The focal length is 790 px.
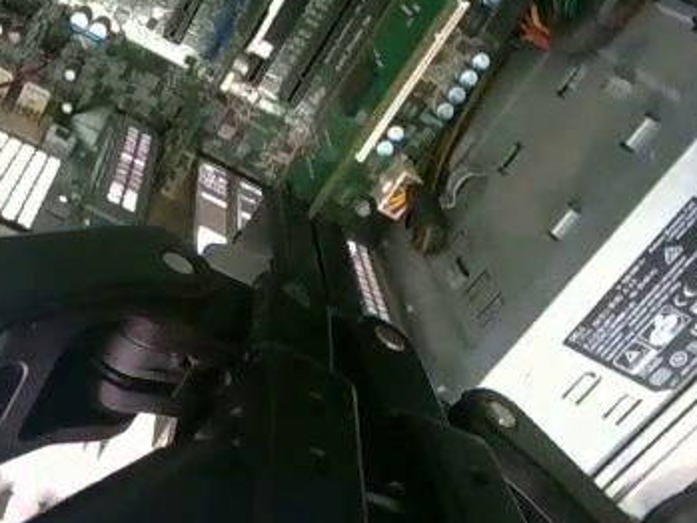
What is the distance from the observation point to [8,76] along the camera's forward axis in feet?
1.124

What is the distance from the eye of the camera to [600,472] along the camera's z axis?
31.7 cm

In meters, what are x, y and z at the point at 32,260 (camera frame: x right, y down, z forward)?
(-0.040, 0.000, 0.097)

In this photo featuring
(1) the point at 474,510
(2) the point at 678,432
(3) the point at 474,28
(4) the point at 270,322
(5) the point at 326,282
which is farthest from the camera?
(2) the point at 678,432

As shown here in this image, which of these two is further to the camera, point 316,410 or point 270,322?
point 270,322

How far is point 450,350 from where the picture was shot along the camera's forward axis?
12.53 inches

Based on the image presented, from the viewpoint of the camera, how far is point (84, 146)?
14.24 inches

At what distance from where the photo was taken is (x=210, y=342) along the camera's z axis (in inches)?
4.54

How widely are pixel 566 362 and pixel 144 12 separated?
0.233m

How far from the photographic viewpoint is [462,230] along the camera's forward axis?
0.355m

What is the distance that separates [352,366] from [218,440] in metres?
0.038

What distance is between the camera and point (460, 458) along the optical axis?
99 mm

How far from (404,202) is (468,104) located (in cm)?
5.7

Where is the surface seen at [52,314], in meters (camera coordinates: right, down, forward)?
(-0.036, 0.007, 0.094)

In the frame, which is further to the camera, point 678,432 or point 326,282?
point 678,432

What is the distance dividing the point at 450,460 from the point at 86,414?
4.8cm

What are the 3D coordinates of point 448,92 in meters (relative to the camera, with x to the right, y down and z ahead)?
(0.046, -0.080, 0.386)

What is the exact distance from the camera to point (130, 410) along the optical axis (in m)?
0.108

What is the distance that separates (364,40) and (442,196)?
0.264 ft

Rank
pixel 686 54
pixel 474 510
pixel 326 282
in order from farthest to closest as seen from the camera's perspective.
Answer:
pixel 686 54
pixel 326 282
pixel 474 510

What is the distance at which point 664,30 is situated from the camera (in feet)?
0.968

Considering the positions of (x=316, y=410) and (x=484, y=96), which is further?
(x=484, y=96)

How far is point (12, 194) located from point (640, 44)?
24.0 centimetres
